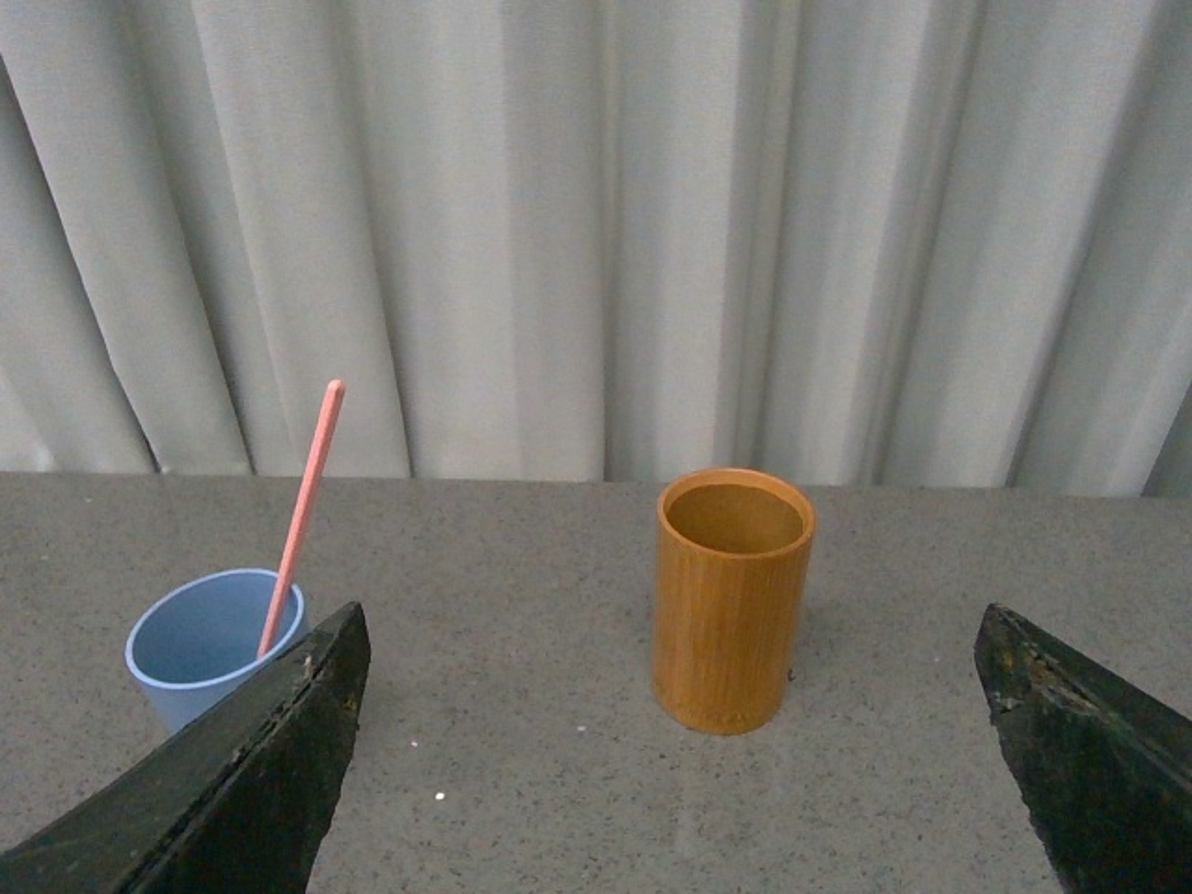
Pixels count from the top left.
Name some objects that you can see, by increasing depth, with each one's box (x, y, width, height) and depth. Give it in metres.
- blue cup: [125, 568, 182, 168], 0.373 m
- orange cup: [652, 467, 164, 267], 0.440 m
- grey curtain: [0, 0, 1192, 494], 0.595 m

